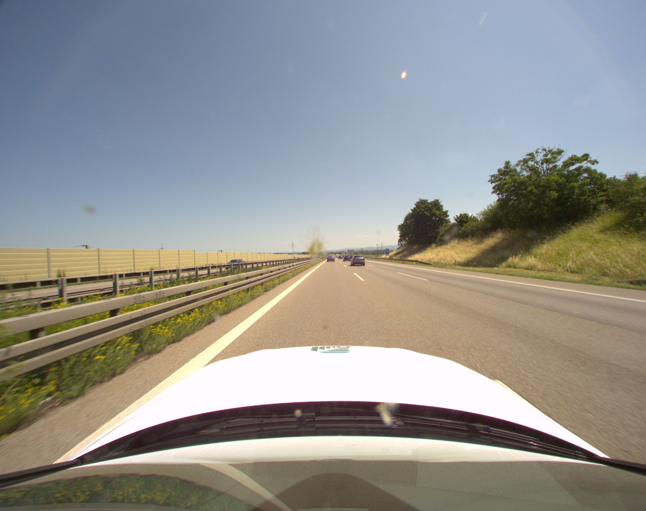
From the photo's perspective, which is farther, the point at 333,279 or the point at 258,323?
the point at 333,279

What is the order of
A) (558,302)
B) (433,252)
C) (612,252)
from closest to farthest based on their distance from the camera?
1. (558,302)
2. (612,252)
3. (433,252)

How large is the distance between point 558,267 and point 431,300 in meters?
16.3

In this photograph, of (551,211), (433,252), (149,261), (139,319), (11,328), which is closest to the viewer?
(11,328)

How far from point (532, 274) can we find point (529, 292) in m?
8.36

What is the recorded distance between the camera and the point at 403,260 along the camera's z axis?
45669mm

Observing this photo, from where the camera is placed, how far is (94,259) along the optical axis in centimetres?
2835

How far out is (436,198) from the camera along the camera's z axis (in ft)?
178

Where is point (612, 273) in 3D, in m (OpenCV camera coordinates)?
(16.34, 1.07, 13.83)

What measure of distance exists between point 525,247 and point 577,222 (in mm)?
5025

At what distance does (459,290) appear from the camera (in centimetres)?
975

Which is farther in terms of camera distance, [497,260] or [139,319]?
[497,260]

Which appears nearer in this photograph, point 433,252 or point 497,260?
point 497,260

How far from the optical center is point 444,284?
12.0 meters

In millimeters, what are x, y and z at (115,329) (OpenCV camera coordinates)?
(-3015, 1061, 3442)

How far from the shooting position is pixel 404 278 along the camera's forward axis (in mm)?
15291

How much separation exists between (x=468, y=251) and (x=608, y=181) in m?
14.0

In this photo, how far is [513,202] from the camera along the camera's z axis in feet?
82.1

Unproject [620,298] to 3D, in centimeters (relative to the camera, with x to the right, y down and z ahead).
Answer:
(919, 138, 758)

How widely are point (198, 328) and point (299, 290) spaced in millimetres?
5844

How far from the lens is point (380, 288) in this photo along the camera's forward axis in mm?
10973

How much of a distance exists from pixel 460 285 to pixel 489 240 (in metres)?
27.2

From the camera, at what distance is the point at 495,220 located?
34.5 metres
